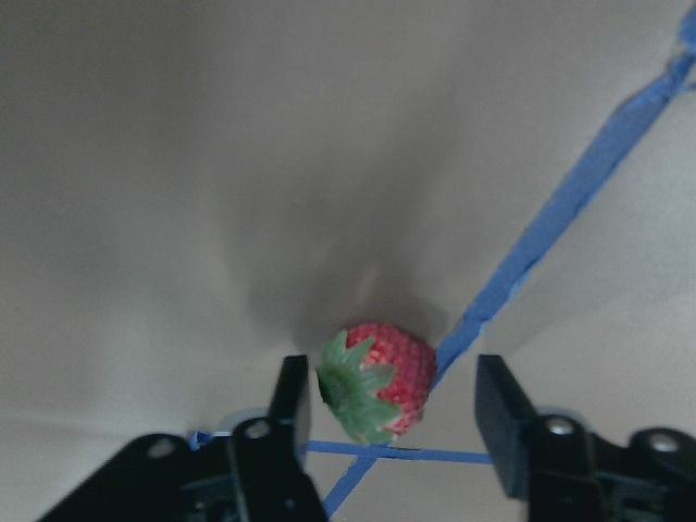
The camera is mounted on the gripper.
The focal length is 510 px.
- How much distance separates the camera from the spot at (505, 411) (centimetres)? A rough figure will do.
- The z-distance from the camera to the spot at (505, 411) is 12 centimetres.
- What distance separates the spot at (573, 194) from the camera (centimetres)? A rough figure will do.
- The z-distance from the camera to the spot at (573, 194) is 12 centimetres.
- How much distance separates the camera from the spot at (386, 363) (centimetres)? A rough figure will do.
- The distance from the camera to the spot at (386, 363) is 13 centimetres.
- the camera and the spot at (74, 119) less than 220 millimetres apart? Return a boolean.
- true
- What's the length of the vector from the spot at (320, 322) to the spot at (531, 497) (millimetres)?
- As the crow flies, the spot at (320, 322) to the spot at (531, 497) is 77 millimetres.
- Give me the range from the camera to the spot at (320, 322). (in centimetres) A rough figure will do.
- The spot at (320, 322) has a depth from the camera of 14 centimetres.
